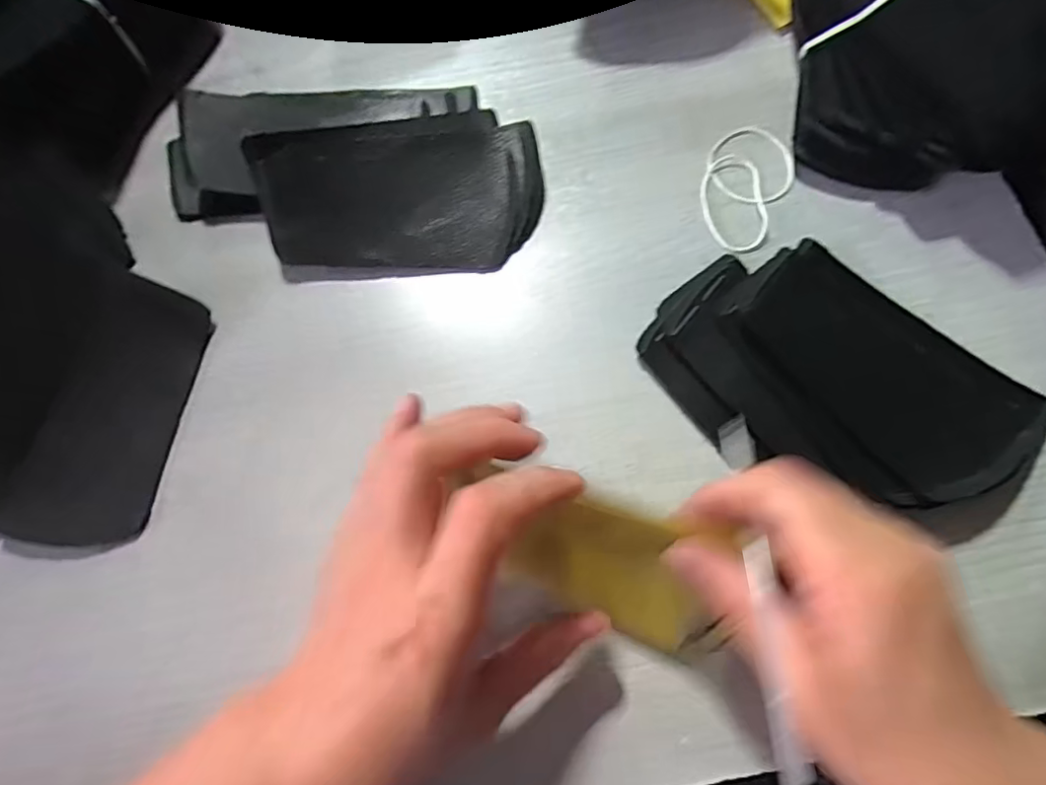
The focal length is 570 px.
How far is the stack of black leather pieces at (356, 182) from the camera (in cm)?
32.7
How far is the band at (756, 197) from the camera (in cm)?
33.4
